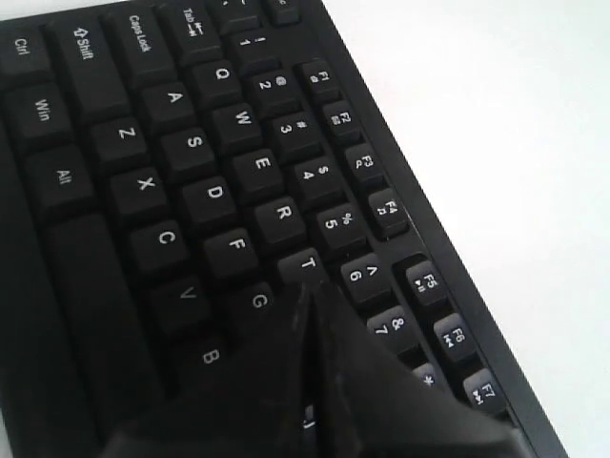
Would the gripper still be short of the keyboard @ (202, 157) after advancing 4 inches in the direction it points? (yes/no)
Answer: no
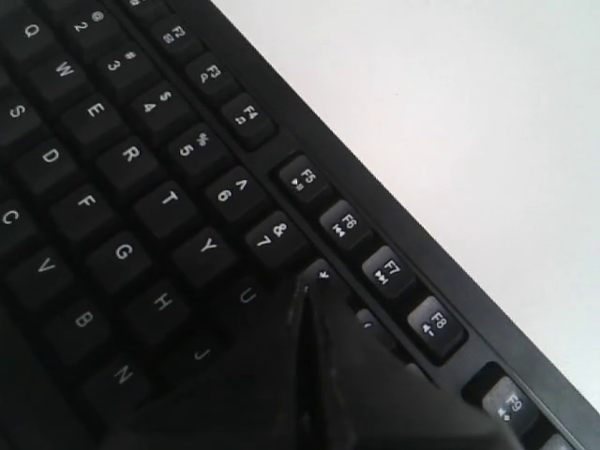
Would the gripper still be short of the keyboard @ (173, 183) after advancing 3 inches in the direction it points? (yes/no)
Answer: no
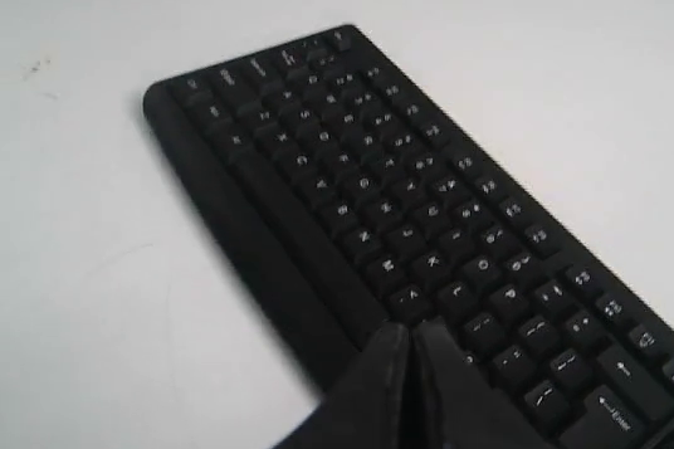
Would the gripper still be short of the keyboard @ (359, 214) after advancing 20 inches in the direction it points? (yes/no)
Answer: no
